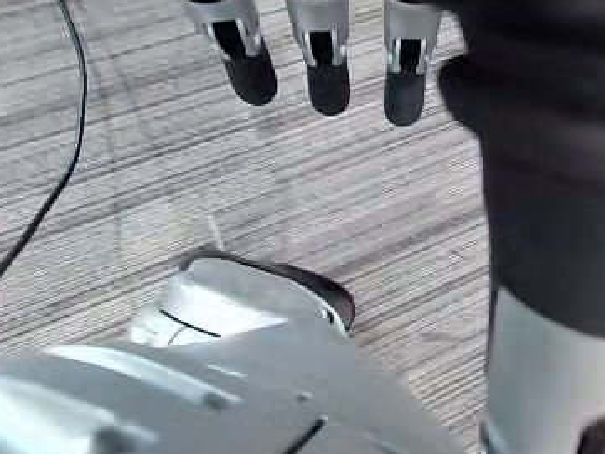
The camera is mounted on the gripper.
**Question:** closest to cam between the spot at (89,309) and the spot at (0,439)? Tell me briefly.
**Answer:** The spot at (0,439) is in front.

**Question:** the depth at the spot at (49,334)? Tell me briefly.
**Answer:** It's about 58.0 cm away.

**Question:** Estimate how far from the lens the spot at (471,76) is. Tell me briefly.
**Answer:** I'd say 5.0 cm.

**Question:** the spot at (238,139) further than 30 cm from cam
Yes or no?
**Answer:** yes

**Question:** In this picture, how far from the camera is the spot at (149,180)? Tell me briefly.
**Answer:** Roughly 59.7 cm.

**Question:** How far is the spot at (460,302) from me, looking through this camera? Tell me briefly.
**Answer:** It's about 61.3 cm away.

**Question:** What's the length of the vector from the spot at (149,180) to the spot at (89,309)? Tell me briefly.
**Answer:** I'd say 14.7 cm.

